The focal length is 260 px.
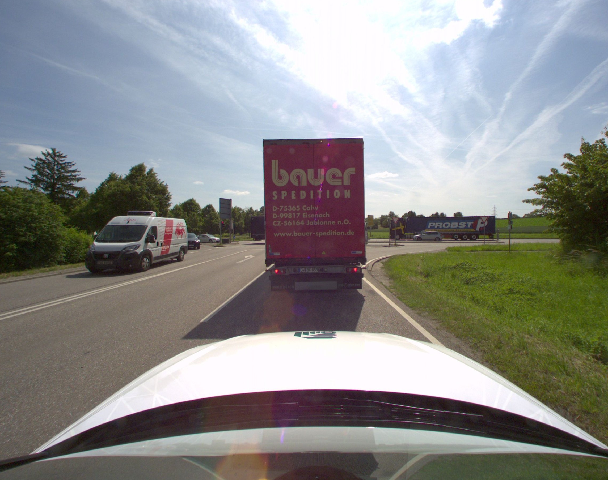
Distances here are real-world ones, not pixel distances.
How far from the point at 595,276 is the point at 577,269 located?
1032 millimetres

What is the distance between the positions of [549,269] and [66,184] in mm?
72501

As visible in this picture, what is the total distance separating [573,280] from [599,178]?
315cm

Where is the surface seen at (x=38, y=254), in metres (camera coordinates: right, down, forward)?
(-14.33, 0.77, 14.40)

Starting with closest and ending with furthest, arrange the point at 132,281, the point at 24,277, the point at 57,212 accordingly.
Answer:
the point at 132,281, the point at 24,277, the point at 57,212

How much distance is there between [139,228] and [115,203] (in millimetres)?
19796

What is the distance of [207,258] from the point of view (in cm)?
1687

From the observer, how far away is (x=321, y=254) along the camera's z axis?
6.59m

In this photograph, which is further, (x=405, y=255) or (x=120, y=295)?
(x=405, y=255)

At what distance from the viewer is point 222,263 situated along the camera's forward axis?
1367cm

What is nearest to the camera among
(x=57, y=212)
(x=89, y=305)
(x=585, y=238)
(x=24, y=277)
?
(x=89, y=305)

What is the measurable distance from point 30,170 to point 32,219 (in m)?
49.3

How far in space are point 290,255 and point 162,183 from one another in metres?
32.5

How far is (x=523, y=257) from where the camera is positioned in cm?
1391

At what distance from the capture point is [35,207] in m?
14.7

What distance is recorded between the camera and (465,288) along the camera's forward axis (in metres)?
7.50

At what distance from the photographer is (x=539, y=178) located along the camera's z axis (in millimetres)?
10980

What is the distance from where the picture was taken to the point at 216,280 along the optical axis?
8.83 m

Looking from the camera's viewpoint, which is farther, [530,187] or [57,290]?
[530,187]

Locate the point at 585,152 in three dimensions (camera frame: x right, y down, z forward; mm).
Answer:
(10843, -3330, 9488)

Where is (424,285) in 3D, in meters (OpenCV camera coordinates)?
(3.52, 1.29, 7.43)

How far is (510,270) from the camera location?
932cm

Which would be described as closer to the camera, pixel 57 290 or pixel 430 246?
pixel 57 290
